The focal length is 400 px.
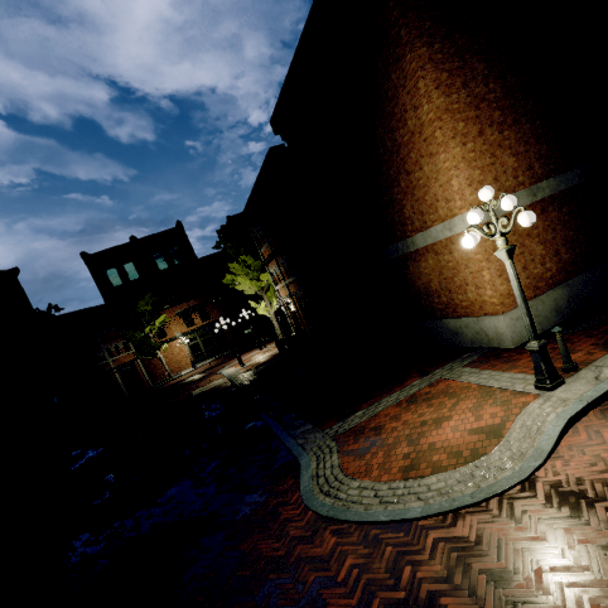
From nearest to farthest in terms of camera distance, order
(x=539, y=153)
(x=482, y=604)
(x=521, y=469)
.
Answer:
1. (x=482, y=604)
2. (x=521, y=469)
3. (x=539, y=153)

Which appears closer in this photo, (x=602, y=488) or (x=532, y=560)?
(x=532, y=560)

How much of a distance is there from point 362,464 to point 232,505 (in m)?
2.81

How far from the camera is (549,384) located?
6618 mm

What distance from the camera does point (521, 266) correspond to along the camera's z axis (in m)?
9.94

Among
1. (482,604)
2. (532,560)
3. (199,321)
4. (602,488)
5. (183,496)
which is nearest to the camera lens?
(482,604)

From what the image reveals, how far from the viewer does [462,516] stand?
4.76 metres

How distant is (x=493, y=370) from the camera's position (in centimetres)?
871

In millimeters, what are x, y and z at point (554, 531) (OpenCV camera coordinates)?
(2693, 2451, 3927)

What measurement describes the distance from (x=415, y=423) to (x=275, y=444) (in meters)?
4.14

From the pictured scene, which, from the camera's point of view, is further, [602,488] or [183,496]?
[183,496]

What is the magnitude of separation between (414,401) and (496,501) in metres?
4.10

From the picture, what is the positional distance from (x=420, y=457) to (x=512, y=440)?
153 centimetres

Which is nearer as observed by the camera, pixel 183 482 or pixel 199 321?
pixel 183 482

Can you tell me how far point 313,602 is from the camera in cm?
443

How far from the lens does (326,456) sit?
797 centimetres

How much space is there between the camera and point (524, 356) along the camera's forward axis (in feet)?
28.7

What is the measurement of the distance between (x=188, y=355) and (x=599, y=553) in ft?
142

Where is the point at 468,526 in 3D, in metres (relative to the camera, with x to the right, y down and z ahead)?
(2.00, 2.72, 4.54)

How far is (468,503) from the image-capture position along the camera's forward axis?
4861 millimetres

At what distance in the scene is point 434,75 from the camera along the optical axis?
9.62 metres

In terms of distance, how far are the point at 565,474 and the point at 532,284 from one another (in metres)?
6.46

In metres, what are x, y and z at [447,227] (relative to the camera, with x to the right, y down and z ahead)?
(3.69, -1.93, 10.32)
